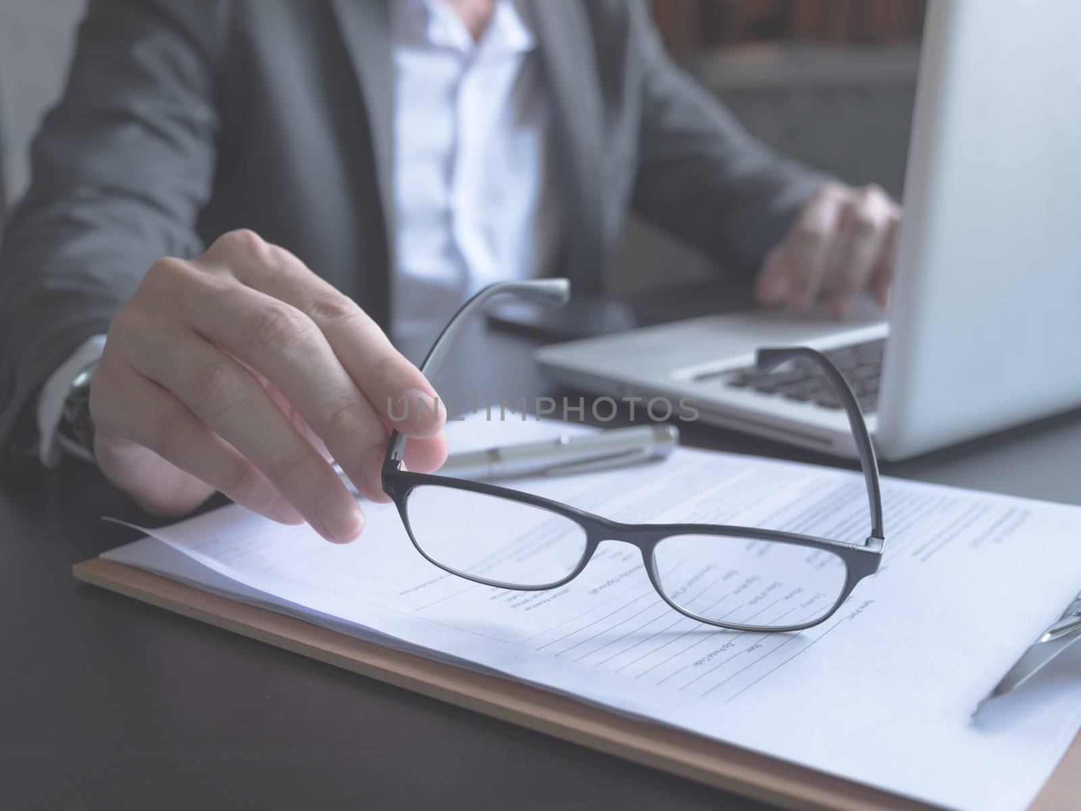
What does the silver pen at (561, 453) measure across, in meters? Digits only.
0.013
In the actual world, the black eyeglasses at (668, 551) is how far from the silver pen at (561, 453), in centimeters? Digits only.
8.7
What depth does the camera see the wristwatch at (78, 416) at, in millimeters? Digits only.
464
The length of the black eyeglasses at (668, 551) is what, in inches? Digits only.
5.8
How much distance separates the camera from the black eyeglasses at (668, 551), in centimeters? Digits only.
39.9
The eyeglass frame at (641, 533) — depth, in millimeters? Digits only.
362
